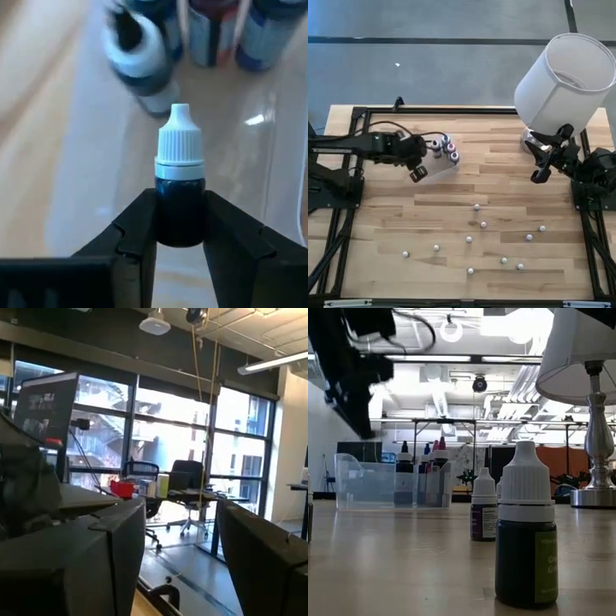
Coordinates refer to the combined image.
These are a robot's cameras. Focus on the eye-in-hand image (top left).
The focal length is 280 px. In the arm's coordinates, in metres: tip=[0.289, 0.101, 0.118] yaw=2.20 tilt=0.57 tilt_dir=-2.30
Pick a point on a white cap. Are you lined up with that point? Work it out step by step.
White cap: pixel (180, 146)
Spot straight below the gripper: (184, 205)
Gap right in the image ≈ 0.001 m
Gap up in the image ≈ 0.019 m
Image right, in the arm's axes = (cos(yaw), sin(yaw)) = (cos(2.20), sin(2.20)) = (-0.589, 0.808)
Image up, in the arm's axes = (-sin(yaw), cos(yaw)) = (-0.808, -0.589)
Move = gap right × image right + gap up × image up = 0.001 × (-0.589, 0.808) + 0.019 × (-0.808, -0.589) = (-0.016, -0.010) m
Target = tip + move = (0.289, 0.101) + (-0.016, -0.010) = (0.273, 0.091) m
Distance to move = √((-0.016)² + (-0.010)²) = 0.019 m
Lined up (within 0.02 m)? 0.019 < 0.02, so yes
